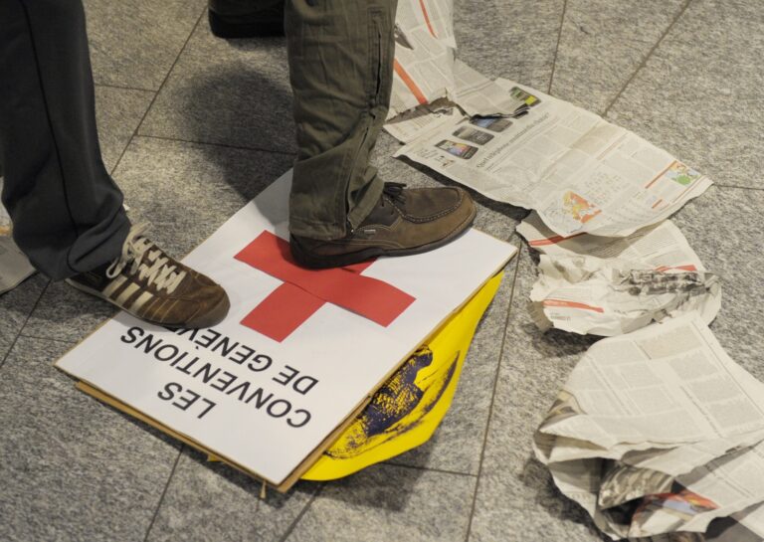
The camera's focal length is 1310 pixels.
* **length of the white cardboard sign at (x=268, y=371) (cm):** 64.0
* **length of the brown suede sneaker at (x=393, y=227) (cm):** 27.3
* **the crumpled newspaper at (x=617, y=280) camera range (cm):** 189.8
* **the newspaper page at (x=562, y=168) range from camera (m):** 2.072
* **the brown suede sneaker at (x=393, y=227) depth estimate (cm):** 191.5
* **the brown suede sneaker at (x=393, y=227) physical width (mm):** 109
